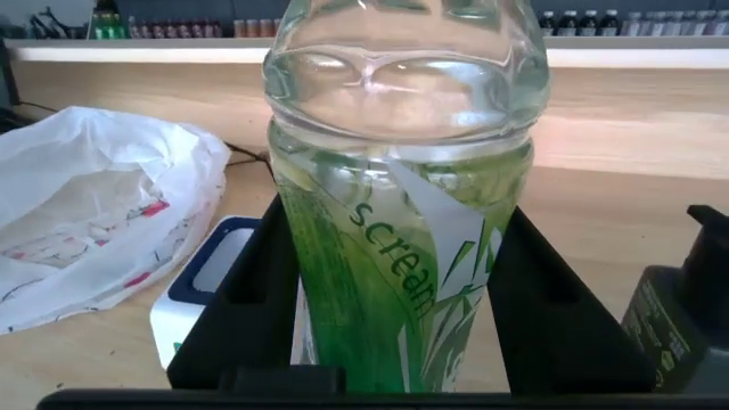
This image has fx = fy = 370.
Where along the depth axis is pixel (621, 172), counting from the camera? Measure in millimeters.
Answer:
523mm
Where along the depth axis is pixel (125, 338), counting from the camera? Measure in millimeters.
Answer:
292mm
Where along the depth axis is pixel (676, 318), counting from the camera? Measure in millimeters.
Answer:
174mm
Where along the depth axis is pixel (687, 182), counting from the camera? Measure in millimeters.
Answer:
498mm
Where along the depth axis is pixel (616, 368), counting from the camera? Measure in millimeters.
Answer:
66mm
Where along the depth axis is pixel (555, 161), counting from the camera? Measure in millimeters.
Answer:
536mm
